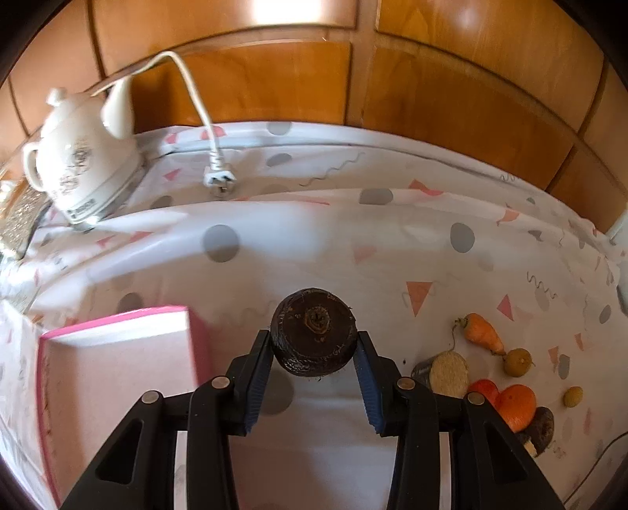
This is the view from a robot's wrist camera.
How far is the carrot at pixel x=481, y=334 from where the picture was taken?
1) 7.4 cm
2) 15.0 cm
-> 2
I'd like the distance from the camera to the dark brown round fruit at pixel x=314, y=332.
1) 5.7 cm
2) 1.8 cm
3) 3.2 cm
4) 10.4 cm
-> 4
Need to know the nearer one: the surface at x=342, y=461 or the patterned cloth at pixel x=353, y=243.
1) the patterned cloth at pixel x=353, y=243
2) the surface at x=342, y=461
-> 2
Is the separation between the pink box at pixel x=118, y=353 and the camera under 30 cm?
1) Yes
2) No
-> 1
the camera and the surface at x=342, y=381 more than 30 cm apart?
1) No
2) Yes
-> 1
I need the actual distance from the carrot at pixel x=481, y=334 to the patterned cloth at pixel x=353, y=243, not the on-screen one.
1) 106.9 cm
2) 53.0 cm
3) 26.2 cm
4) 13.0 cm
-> 4
